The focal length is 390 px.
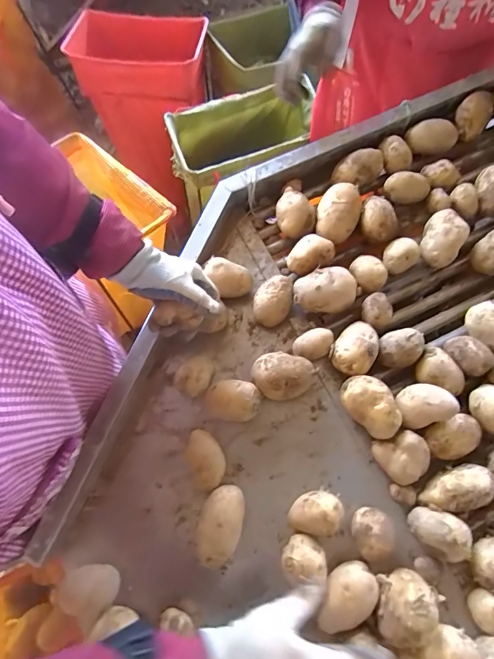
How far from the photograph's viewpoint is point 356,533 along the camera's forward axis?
0.480 meters

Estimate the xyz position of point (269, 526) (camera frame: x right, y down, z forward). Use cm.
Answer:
(2.9, 25.8, 51.6)

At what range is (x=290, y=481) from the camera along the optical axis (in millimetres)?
525

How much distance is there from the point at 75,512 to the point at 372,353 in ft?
1.459

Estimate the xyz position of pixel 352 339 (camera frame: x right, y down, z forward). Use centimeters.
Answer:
(14.1, 1.3, 52.7)

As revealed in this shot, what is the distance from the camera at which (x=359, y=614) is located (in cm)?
44.5

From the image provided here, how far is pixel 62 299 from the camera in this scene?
0.364 meters

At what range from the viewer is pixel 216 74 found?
113.1 centimetres

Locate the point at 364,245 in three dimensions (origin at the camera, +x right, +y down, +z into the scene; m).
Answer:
(0.181, -0.128, 0.603)

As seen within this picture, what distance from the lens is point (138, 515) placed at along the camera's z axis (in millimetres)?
543

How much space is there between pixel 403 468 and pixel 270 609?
221 millimetres

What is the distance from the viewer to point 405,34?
0.727 metres

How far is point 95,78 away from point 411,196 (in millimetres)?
903

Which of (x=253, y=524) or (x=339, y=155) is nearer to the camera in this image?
(x=253, y=524)

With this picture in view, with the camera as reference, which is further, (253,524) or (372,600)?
(253,524)

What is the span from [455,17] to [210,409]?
74.2 centimetres

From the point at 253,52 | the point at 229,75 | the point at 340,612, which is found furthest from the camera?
the point at 253,52

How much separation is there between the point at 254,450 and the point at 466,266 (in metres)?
0.428

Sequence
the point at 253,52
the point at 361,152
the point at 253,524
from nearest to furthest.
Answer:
the point at 253,524
the point at 361,152
the point at 253,52

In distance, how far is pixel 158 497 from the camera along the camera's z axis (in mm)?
530

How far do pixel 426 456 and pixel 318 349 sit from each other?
0.188 metres

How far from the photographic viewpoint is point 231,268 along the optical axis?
56.8cm

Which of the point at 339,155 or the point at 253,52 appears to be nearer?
the point at 339,155
